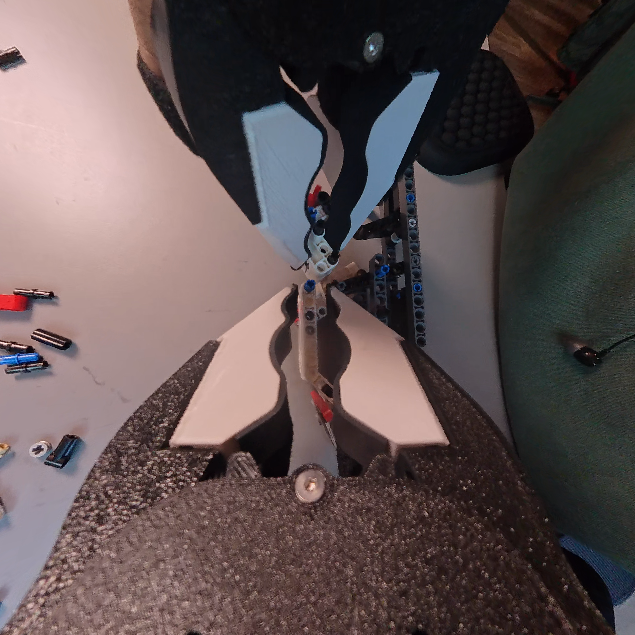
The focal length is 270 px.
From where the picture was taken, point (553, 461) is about 0.211 m away.
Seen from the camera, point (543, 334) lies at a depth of 0.220 m.
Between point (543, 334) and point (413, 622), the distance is 0.253 m.
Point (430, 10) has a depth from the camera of 0.064 m.
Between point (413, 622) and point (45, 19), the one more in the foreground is point (413, 622).
